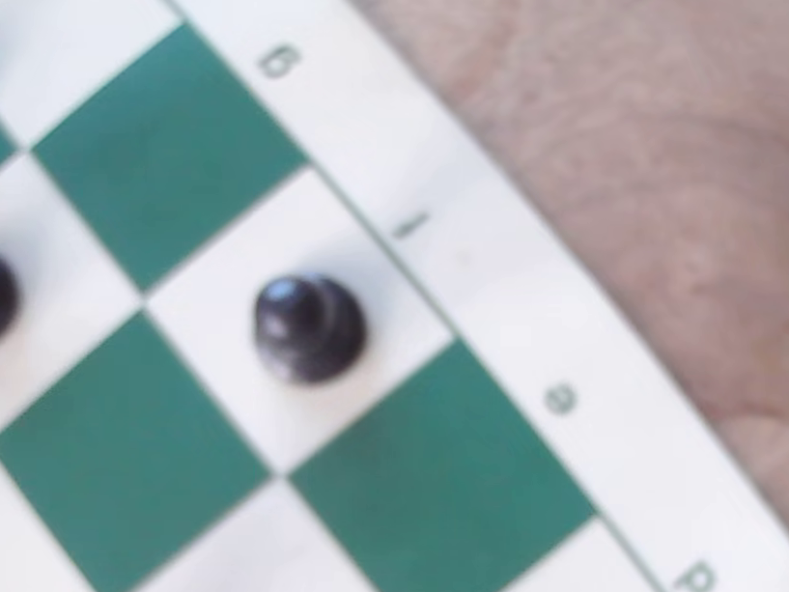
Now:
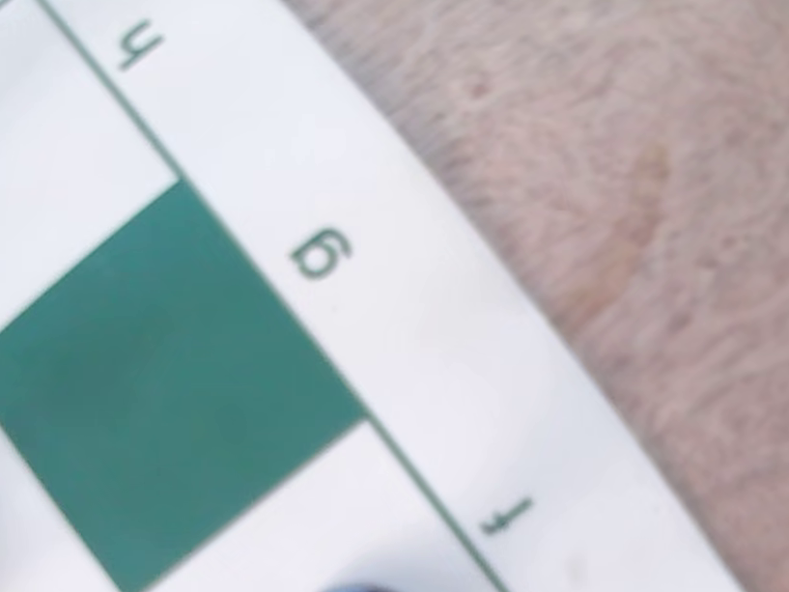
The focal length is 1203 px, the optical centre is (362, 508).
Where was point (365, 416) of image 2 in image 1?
[309, 163]
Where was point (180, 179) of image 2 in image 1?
[184, 20]
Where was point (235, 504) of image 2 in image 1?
[220, 225]
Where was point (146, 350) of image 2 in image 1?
[160, 128]
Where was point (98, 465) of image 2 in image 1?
[124, 205]
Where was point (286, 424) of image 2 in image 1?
[256, 170]
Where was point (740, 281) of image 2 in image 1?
[574, 69]
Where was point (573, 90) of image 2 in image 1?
out of view
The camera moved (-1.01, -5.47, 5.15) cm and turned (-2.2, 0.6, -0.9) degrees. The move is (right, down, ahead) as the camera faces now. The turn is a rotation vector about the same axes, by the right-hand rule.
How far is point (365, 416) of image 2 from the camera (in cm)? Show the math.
In image 1: (309, 163)
Lens distortion: too large to triangulate
Depth ≈ 13.9 cm
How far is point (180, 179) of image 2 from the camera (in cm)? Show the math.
In image 1: (184, 20)
Lens distortion: too large to triangulate
Depth ≈ 13.9 cm
